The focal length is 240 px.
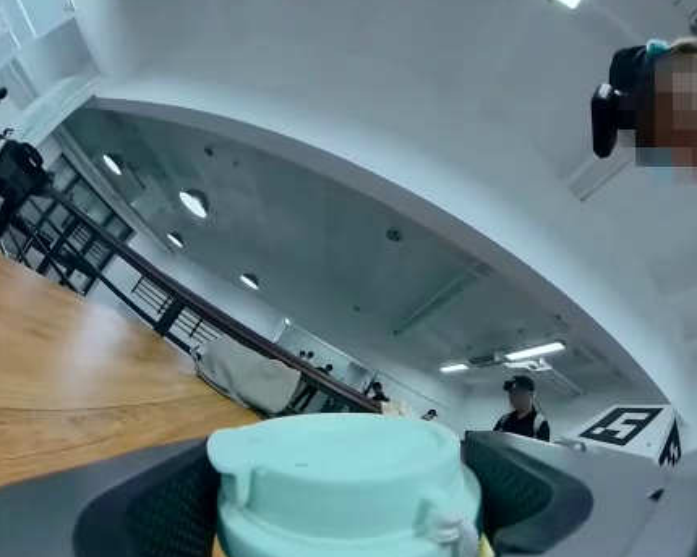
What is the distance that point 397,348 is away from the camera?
18.058ft

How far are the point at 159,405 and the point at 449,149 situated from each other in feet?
7.114

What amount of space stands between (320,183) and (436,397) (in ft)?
16.928

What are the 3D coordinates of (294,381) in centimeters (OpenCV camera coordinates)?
(-19.1, 35.1, 78.0)

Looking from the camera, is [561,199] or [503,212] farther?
[561,199]

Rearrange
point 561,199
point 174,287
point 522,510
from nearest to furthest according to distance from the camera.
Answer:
point 522,510, point 174,287, point 561,199

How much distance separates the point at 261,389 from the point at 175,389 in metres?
0.300

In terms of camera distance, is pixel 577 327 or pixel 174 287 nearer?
pixel 174 287

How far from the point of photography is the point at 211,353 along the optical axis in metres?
0.760

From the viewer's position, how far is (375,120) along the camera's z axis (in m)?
1.764

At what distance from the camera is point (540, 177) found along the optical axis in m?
1.796

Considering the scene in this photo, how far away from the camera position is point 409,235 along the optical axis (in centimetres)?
338.0

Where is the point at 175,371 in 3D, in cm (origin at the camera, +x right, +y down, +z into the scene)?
(-50.0, 25.1, 58.5)

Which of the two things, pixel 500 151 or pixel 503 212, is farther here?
pixel 500 151

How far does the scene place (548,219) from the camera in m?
1.604

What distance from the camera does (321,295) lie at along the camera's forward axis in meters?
5.806

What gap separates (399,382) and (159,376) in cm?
551.4

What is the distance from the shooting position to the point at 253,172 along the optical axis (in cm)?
378.8

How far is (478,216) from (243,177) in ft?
12.639

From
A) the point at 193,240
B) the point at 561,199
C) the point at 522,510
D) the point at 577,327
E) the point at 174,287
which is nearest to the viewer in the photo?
the point at 522,510

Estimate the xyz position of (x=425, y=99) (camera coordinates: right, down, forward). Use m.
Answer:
(0.674, -1.651, 1.967)

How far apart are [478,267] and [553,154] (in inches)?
66.80

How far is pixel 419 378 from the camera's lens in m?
5.295
